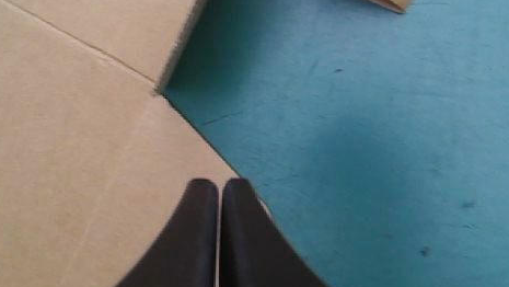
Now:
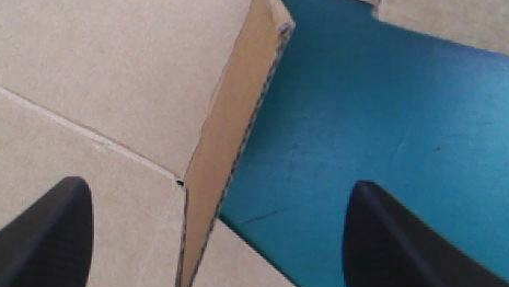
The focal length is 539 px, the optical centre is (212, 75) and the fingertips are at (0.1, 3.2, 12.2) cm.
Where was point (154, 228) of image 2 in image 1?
[135, 124]
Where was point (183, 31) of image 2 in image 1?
out of view
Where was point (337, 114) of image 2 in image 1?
[273, 44]
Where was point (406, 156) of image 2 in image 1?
[317, 75]
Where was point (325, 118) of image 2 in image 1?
[265, 47]
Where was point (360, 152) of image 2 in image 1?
[286, 72]
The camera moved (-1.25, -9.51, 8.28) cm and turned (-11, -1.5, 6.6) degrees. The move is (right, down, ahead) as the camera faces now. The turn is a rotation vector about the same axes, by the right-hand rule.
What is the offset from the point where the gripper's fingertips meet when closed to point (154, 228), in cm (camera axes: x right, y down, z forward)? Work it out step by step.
Same point in image 1: (135, 124)
Lens distortion: small
Without the rotation = (135, 124) rotated by (11, 1.5, -6.6) degrees = (150, 28)
Shift in y = 28 - 228 = -200 px
Pixels from centre = 28 - 75 = -47 px
Depth = (focal length * move down - pixels from centre * move ahead) / shift = (539 * (-9.51) - (-47) * 8.28) / (-200) = (-5125.89 - (-389.16)) / (-200) = -4736.73 / (-200) = 23.7 cm
Right of the camera = (x - centre x) * depth / focal length = (154 - 212) * 23.7 / 539 = -2.6 cm
Down from the camera = (y - centre y) * depth / focal length = (228 - 75) * 23.7 / 539 = 6.7 cm
Offset = (right, down, depth) - fingertips = (-2.6, 6.7, 23.7) - (0.1, 3.2, 12.2) = (-2.7, 3.5, 11.5) cm
Would closing now pinch that exact spot? no
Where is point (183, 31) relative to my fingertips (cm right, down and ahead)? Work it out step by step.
Same point in image 1: out of view, so can't triangulate
Depth ~ 22.6 cm
Right of the camera = (x - centre x) * depth / focal length = (183 - 212) * 22.6 / 539 = -1.2 cm
Down from the camera = (y - centre y) * depth / focal length = (31 - 75) * 22.6 / 539 = -1.8 cm
Offset = (right, down, depth) - fingertips = (-1.2, -1.8, 22.6) - (0.1, 3.2, 12.2) = (-1.3, -5.0, 10.4) cm
Would closing now pinch that exact spot? no
